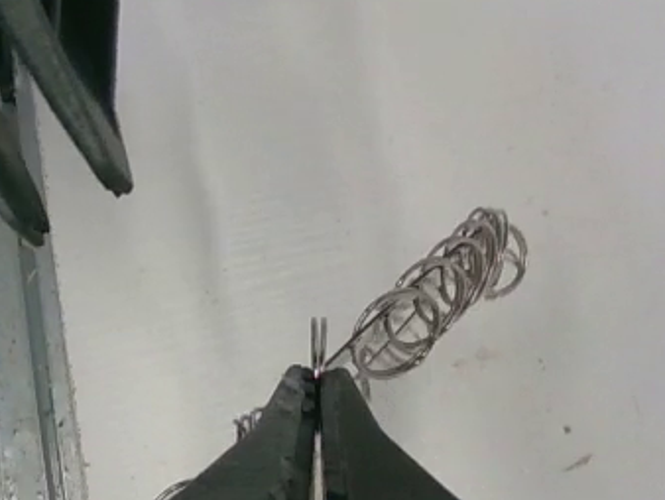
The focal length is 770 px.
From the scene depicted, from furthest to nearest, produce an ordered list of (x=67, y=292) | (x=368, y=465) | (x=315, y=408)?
(x=67, y=292)
(x=315, y=408)
(x=368, y=465)

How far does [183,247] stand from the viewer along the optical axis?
0.395 m

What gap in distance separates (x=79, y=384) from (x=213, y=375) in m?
0.066

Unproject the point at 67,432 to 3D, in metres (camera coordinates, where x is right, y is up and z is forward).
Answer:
(-0.130, -0.089, 0.370)

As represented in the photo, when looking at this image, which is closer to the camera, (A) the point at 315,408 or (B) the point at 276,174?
(A) the point at 315,408

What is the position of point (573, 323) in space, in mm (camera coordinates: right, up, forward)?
(120, -37, 382)

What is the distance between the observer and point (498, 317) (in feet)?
1.256

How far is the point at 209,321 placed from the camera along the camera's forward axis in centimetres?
38.3

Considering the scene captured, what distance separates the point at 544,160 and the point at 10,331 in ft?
0.952

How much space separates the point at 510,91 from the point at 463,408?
0.173 meters

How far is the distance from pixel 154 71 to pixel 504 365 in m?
0.244

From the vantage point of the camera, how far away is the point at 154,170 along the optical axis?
408 millimetres

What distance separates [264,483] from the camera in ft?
0.284

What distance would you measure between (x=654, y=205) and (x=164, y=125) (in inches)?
10.32

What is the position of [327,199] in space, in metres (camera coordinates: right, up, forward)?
(-0.003, 0.026, 0.402)

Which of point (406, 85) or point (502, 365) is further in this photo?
point (406, 85)

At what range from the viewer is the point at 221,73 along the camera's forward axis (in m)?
0.425

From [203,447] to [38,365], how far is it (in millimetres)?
95

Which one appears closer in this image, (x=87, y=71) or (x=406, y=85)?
(x=87, y=71)

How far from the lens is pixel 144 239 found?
397 millimetres

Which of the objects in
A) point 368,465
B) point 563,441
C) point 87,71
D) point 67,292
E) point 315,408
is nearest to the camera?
point 368,465

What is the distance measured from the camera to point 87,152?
16.6 cm

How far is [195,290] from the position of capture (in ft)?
1.274
